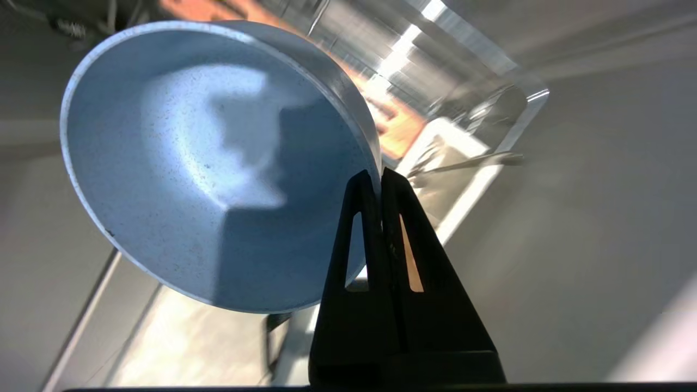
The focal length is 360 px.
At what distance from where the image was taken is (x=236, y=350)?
99.3 cm

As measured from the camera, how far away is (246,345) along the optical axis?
3.248 feet

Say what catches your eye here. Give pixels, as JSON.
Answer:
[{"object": "small blue-grey bowl", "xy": [207, 163]}]

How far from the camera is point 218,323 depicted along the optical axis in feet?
3.189

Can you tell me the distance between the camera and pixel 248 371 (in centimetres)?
100.8

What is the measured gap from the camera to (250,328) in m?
0.979

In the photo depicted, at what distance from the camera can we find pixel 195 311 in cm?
96.4
